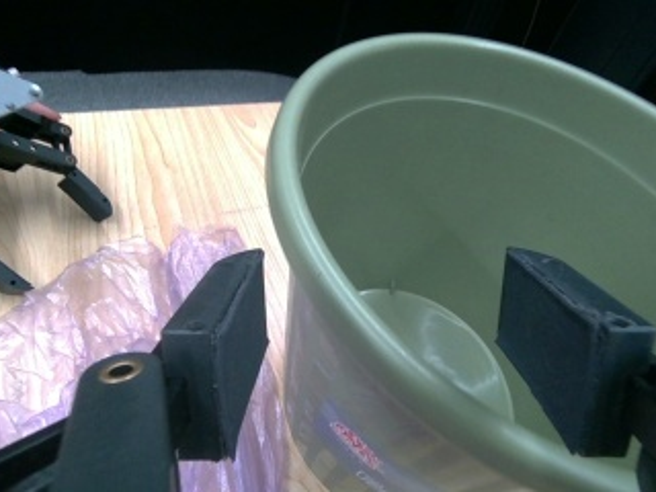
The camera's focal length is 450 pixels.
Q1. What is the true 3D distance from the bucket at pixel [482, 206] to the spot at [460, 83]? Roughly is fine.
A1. Approx. 7 cm

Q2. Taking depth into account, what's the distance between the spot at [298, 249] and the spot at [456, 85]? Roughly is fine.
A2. Approx. 15 cm

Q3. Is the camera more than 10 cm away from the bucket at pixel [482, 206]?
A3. Yes

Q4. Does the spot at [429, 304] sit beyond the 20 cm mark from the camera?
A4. Yes

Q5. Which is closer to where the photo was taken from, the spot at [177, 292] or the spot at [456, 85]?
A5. The spot at [456, 85]

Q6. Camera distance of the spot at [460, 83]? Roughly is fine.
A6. Approx. 21 cm

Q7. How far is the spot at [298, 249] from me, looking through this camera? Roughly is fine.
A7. Approx. 11 cm

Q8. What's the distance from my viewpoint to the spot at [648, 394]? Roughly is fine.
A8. Approx. 6 cm

